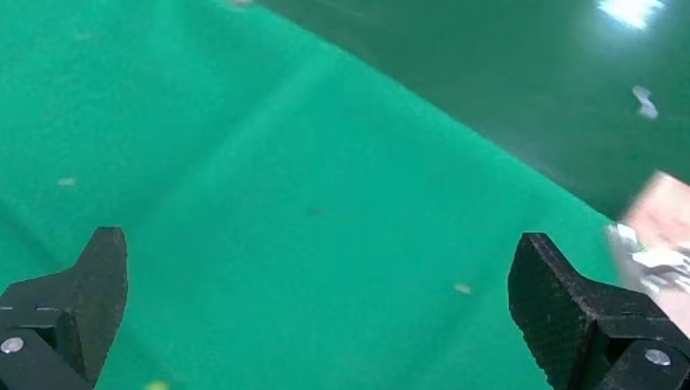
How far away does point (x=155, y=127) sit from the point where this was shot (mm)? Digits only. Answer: 606
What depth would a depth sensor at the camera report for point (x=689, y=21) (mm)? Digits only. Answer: 584
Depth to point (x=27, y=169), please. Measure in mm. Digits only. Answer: 603
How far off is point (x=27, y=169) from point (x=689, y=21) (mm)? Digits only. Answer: 653
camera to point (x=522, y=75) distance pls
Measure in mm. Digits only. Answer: 579
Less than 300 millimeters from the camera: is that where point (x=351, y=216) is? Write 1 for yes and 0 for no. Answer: 0
